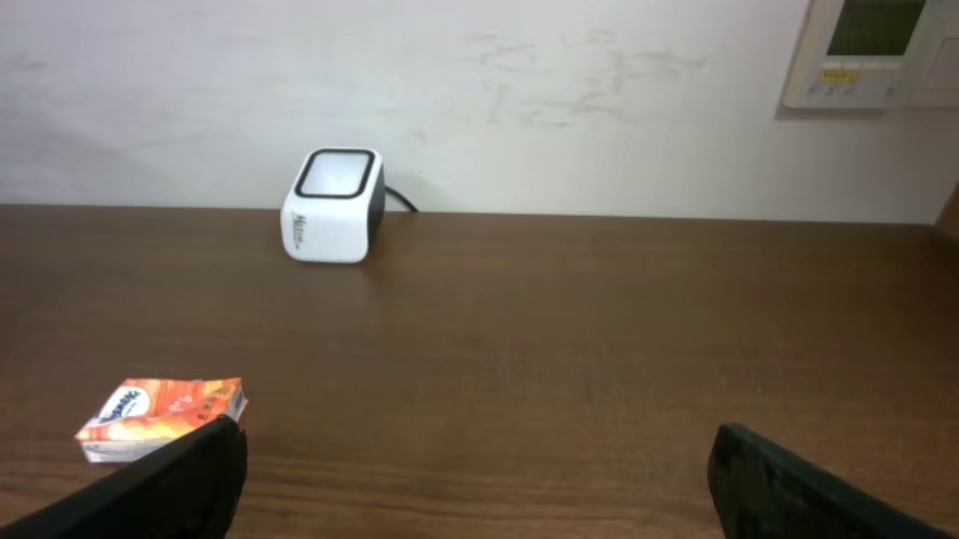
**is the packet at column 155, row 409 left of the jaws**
Yes

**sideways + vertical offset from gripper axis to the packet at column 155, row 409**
19.4 cm left, then 12.8 cm down

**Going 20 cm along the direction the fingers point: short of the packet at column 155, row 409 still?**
No

